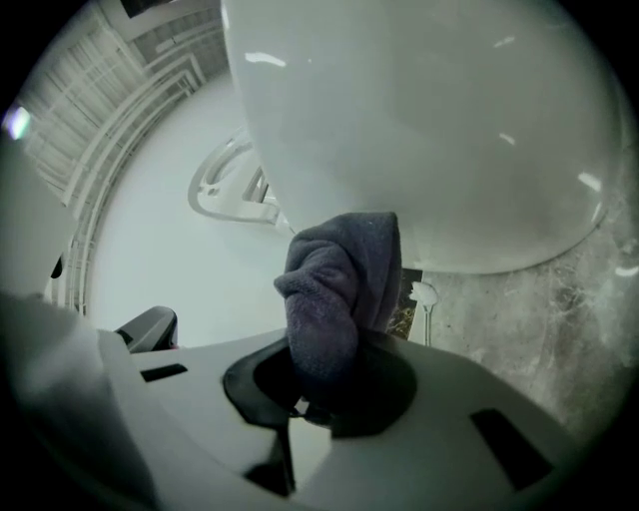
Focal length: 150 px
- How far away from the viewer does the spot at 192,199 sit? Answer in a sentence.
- The spot at 192,199 is at a depth of 17.0 in.
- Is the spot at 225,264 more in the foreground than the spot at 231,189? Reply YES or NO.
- NO
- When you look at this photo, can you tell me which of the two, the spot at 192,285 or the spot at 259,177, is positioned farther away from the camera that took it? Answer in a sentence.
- Seen from the camera, of the spot at 192,285 and the spot at 259,177 the further one is the spot at 192,285.
